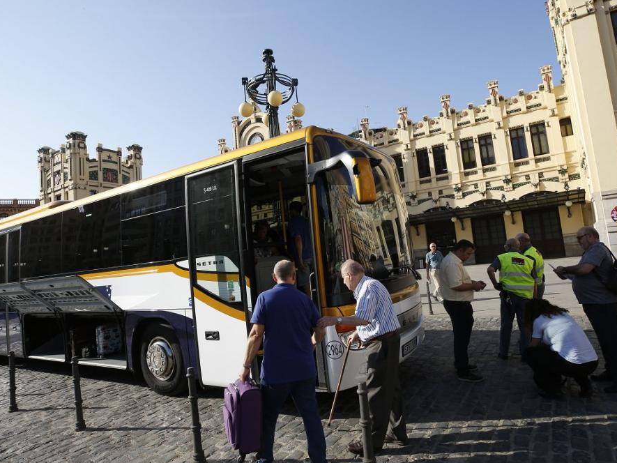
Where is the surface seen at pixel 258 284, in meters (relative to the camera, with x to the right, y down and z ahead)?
(-0.71, 0.75, 5.89)

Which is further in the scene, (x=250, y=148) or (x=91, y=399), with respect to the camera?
(x=91, y=399)

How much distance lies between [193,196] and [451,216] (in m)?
24.9

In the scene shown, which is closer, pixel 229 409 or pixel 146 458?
pixel 229 409

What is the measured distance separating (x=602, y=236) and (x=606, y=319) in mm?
18451

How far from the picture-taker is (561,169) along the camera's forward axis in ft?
82.6

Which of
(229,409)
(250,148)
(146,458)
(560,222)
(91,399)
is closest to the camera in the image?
(229,409)

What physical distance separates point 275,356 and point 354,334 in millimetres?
887

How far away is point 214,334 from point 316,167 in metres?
2.61

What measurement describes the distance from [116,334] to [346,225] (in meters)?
5.39

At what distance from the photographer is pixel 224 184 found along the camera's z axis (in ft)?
18.6

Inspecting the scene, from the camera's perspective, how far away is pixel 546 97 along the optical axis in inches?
1004

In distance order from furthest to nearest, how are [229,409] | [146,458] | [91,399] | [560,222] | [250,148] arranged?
[560,222] → [91,399] → [250,148] → [146,458] → [229,409]

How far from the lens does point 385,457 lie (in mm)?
3884

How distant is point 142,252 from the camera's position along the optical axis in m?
6.56

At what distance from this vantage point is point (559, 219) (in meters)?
25.4

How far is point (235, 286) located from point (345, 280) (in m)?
1.84

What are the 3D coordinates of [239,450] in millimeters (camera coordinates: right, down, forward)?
(-590, 1877, 3614)

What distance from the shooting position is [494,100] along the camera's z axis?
26.9 meters

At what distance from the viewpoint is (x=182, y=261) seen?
5.96m

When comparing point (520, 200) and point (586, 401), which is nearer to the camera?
point (586, 401)

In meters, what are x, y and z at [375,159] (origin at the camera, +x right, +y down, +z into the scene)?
(0.94, -1.01, 5.72)

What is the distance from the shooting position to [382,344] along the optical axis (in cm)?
386
